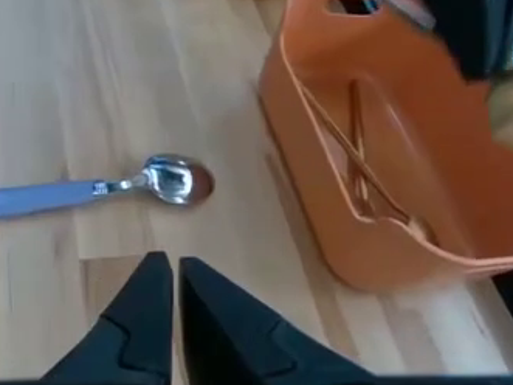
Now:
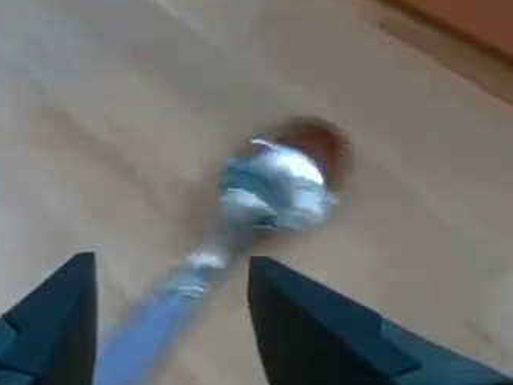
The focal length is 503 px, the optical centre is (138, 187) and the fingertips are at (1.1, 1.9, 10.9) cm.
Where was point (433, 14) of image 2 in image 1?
[290, 167]
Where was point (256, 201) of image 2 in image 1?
[155, 180]
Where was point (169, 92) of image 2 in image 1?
[155, 109]
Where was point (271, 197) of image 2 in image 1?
[163, 183]
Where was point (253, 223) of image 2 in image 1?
[148, 187]
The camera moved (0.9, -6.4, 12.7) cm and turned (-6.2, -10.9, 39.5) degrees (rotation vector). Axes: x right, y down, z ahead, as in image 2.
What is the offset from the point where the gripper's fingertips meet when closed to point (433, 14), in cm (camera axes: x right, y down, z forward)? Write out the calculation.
In image 1: (290, 167)
Lens distortion: small
Without the rotation = (290, 167) rotated by (6.2, 10.9, -39.5) degrees = (326, -22)
Disparity in x = 326 − 433 = -107 px
Pixels from centre = 326 − 138 = 188 px
Depth = (focal length × move right − pixels from centre × move ahead) / disparity = (503 × 0.9 − 188 × 12.7) / (-107) = (452.7 − 2387.6) / (-107) = -1934.9 / (-107) = 18.1 cm
Right of the camera = (x − centre x) × depth / focal length = (433 − 138) × 18.1 / 503 = 10.6 cm
Down from the camera = (y − centre y) × depth / focal length = (14 − 187) × 18.1 / 503 = -6.2 cm
From the fingertips = (right, down, depth) − fingertips = (10.6, -6.2, 18.1) − (1.1, 1.9, 10.9) = (9.5, -8.1, 7.2) cm
Between the fingers? no
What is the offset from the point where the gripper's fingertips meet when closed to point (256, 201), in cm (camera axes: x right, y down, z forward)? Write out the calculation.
In image 1: (155, 180)
Lens distortion: small
Without the rotation = (155, 180) rotated by (6.2, 10.9, -39.5) degrees = (218, 87)
Disparity in y = 87 − 201 = -114 px
Pixels from centre = 87 − 187 = -100 px
Depth = (focal length × move down − pixels from centre × move ahead) / disparity = (503 × (-6.4) − (-100) × 12.7) / (-114) = (-3219.2 − (-1270)) / (-114) = -1949.2 / (-114) = 17.1 cm
Right of the camera = (x − centre x) × depth / focal length = (256 − 138) × 17.1 / 503 = 4.0 cm
Down from the camera = (y − centre y) × depth / focal length = (201 − 187) × 17.1 / 503 = 0.5 cm
From the fingertips = (right, down, depth) − fingertips = (4.0, 0.5, 17.1) − (1.1, 1.9, 10.9) = (2.9, -1.4, 6.2) cm
Between the fingers? no
